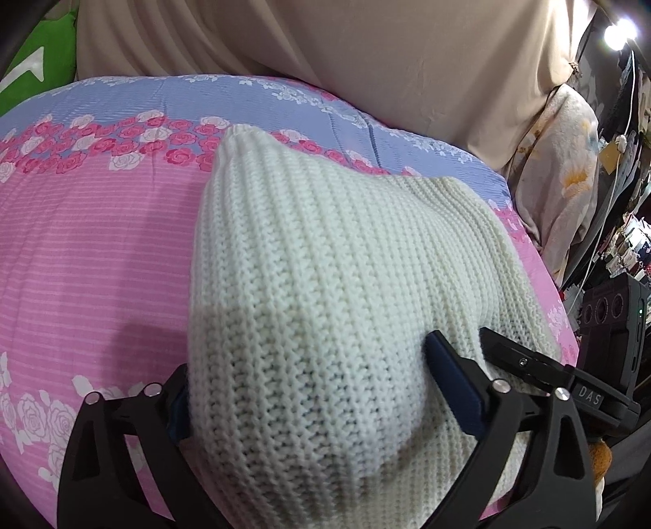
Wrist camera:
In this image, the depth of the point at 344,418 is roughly 0.075 m.
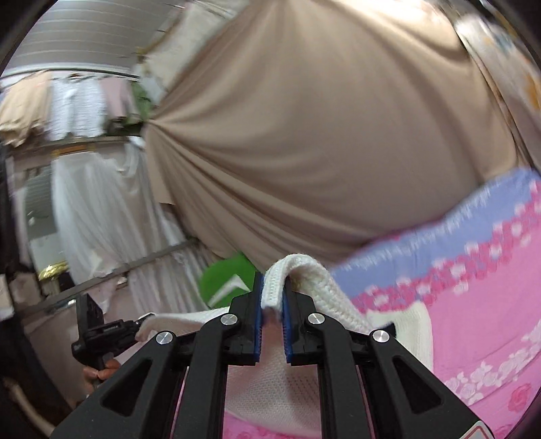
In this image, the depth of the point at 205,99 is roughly 0.737 m.
